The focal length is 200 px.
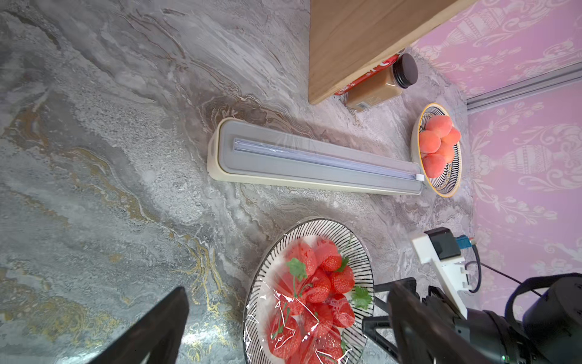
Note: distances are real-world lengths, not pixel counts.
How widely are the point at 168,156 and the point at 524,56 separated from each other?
2.774ft

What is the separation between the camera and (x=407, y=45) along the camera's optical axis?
0.20 m

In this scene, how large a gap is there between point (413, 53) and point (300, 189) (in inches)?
19.25

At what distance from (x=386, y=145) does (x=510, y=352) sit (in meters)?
0.32

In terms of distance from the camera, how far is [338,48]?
0.27 metres

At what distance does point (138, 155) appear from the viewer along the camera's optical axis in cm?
20.5

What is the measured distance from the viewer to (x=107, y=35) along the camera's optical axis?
201 mm

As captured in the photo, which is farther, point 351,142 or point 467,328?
point 351,142

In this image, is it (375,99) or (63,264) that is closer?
(63,264)

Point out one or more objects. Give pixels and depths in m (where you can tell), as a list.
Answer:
- plate (269, 255): 0.246 m
- shelf (362, 41): 0.237 m
- red can (378, 69)

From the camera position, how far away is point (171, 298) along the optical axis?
0.275ft

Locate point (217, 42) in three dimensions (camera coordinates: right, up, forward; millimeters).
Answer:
(-91, 162, 258)

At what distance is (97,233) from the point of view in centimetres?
18.4

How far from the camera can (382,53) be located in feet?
0.70

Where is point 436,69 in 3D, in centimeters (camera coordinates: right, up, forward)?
(42.5, 29.3, 58.5)

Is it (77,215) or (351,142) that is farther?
(351,142)

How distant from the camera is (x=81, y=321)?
0.17 m

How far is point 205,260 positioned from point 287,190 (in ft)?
0.43
